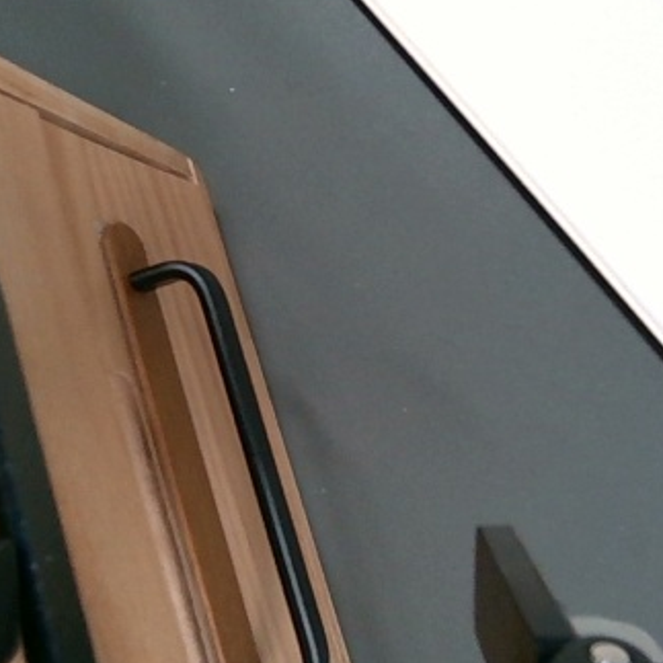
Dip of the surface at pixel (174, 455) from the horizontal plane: 87 degrees
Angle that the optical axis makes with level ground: 77 degrees
